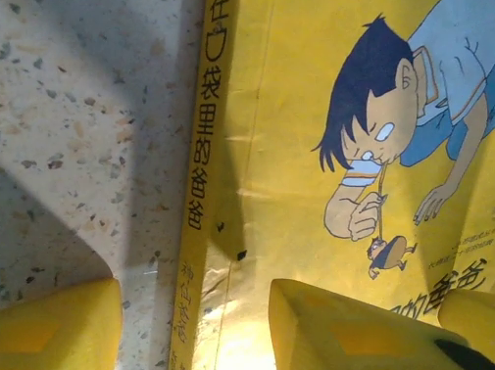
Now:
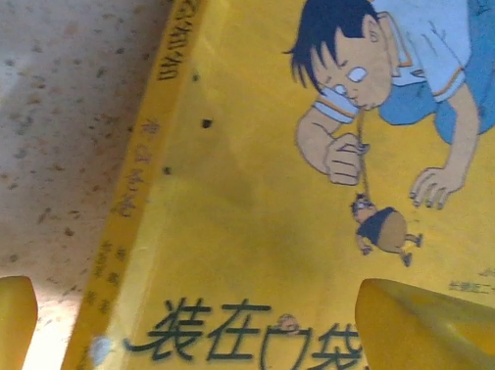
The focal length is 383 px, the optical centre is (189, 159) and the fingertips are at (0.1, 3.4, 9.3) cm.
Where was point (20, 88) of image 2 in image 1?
[105, 127]
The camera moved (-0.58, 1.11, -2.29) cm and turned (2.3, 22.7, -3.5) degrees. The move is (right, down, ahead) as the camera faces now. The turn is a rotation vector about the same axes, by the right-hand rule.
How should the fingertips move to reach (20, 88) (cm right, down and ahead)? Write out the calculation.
Match in image 1: (105, 127)
Lens distortion: small
Corrected for the turn = (105, 127) rotated by (-2.3, -22.7, 3.5) degrees = (-77, 127)
Shift in x = -77 - 20 = -97 px
Pixels from centre = -77 - 189 = -266 px
Depth = (focal length * move right - pixels from centre * move ahead) / shift = (383 * (-0.58) - (-266) * (-2.29)) / (-97) = (-222.14 - 609.14) / (-97) = -831.28 / (-97) = 8.6 cm
Right of the camera = (x - centre x) * depth / focal length = (20 - 189) * 8.6 / 383 = -3.8 cm
Down from the camera = (y - centre y) * depth / focal length = (88 - 159) * 8.6 / 383 = -1.6 cm
From the fingertips = (right, down, depth) - fingertips = (-3.8, -1.6, 8.6) - (0.1, 3.4, 9.3) = (-3.9, -5.0, -0.7) cm
Between the fingers? no
